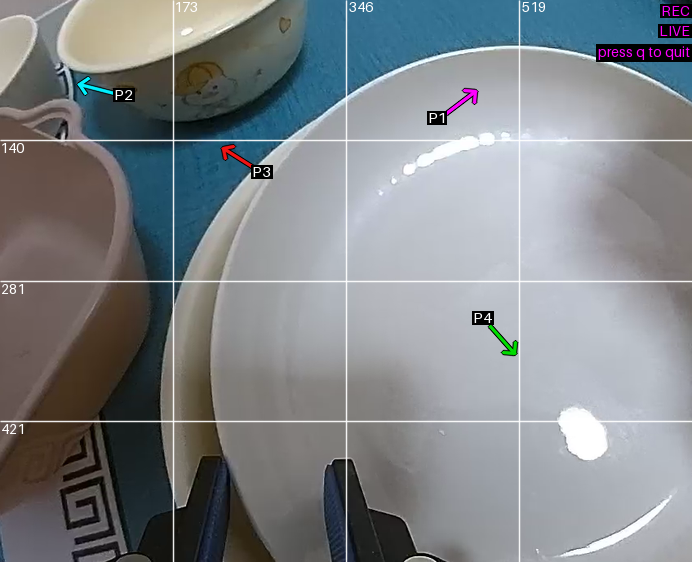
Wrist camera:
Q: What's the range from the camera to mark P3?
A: About 0.240 m from the camera.
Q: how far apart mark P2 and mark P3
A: I'd say 0.152 m.
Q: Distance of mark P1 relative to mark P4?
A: Best guess: 0.093 m.
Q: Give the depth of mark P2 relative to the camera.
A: About 0.296 m.
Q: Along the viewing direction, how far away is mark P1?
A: I'd say 0.170 m.
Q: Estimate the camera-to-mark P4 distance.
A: Depth: 0.163 m.
